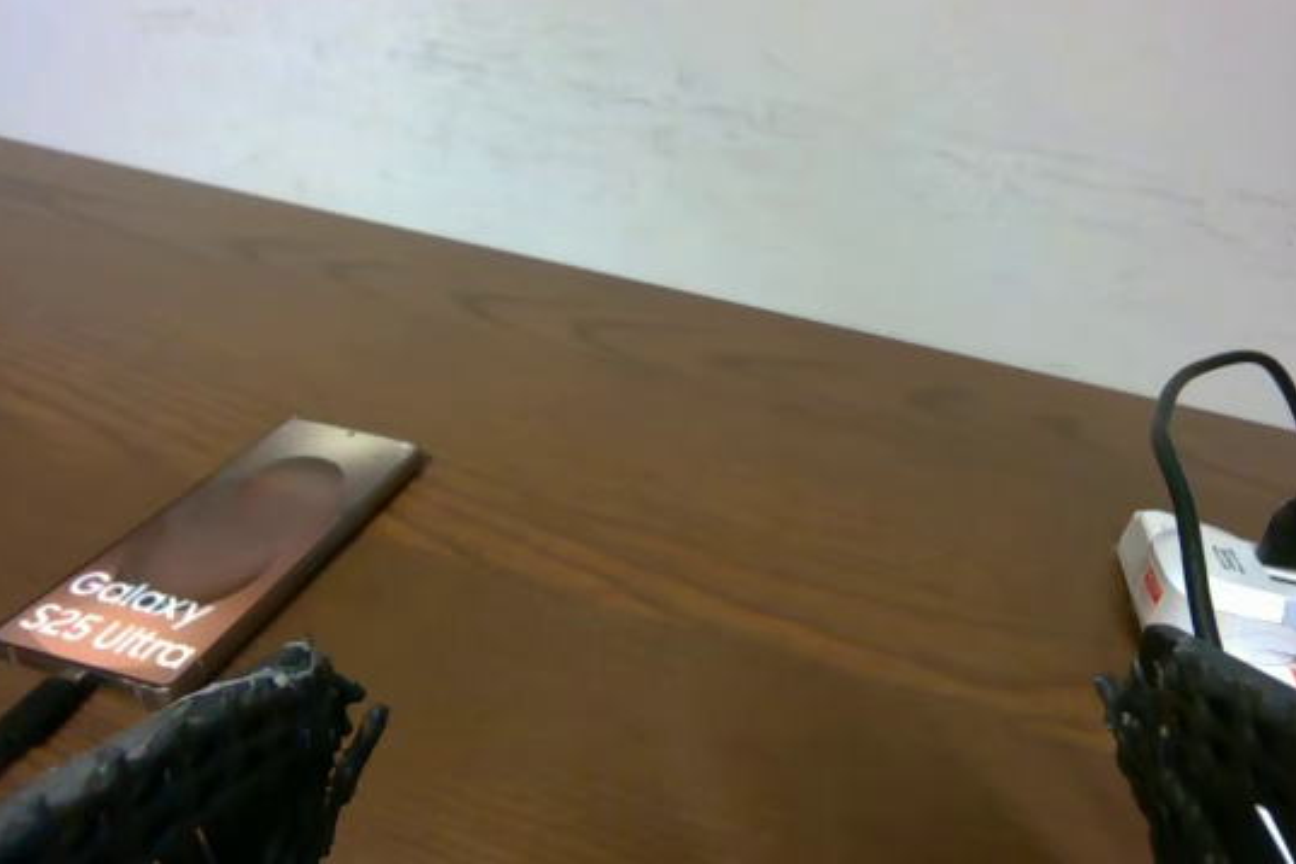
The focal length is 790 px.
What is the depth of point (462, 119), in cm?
58.5
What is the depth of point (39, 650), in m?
0.265
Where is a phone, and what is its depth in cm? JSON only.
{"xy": [155, 611], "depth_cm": 28.6}
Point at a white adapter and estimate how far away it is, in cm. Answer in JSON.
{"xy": [1277, 602], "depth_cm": 29.4}
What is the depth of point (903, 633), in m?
0.329
